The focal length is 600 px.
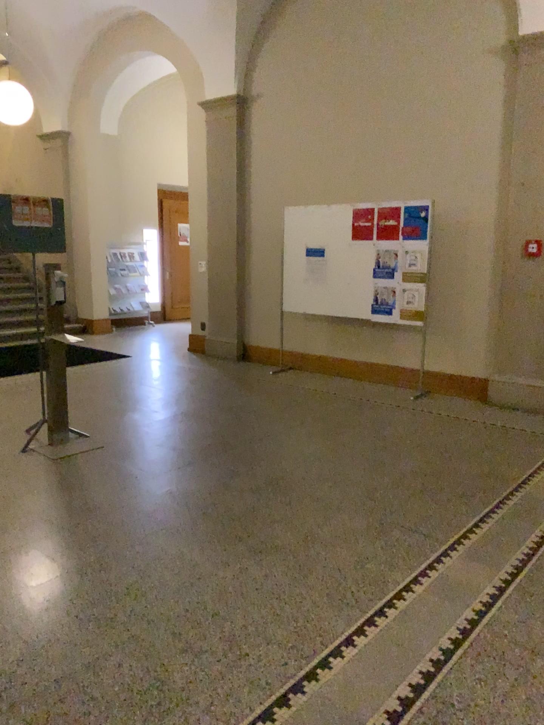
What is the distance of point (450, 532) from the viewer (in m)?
3.09

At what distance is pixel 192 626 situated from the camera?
2.33 metres

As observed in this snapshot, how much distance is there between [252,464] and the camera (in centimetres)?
407

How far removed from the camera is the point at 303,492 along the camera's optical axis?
361 centimetres

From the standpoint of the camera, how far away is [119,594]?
2527 millimetres

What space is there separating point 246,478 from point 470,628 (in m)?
1.77

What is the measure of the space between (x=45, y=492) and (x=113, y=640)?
5.01 ft

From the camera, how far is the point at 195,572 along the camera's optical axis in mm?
2711

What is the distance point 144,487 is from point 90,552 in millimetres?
801

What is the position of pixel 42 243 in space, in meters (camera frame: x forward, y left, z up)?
(4.43, 1.68, 0.82)

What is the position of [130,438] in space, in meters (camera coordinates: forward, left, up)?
(4.50, 1.05, -0.63)

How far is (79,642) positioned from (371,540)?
1455 millimetres

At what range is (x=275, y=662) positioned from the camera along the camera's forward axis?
83.9 inches

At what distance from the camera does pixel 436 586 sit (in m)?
2.63

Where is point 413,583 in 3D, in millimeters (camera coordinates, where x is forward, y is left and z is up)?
(2643, -628, -1006)

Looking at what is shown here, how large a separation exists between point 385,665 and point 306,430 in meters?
2.71

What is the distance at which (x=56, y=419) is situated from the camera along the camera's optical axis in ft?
13.9
